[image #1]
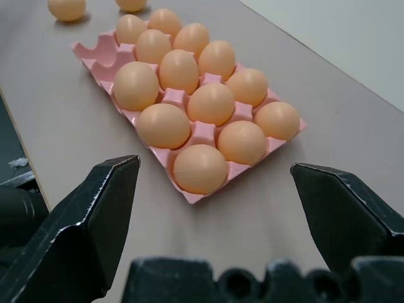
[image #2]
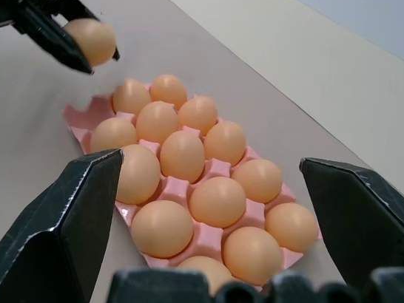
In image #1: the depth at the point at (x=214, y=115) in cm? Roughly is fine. 21 cm from the camera.
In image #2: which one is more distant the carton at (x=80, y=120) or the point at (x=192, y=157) The carton at (x=80, y=120) lies farther out.
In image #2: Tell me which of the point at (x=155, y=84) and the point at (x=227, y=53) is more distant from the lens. The point at (x=227, y=53) is further.
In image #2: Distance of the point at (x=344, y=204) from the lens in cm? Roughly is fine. Maybe 8 cm.
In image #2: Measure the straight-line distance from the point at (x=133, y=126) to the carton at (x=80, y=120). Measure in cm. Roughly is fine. Approximately 6 cm.
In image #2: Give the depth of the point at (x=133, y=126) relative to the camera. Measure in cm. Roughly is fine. The camera is 27 cm from the point at (x=133, y=126).
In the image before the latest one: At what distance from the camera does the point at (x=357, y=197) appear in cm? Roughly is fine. Estimated at 7 cm.
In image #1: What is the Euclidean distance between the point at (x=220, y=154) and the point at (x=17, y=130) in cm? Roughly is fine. Best guess: 20 cm.
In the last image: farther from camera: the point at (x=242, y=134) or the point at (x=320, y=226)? I think the point at (x=242, y=134).
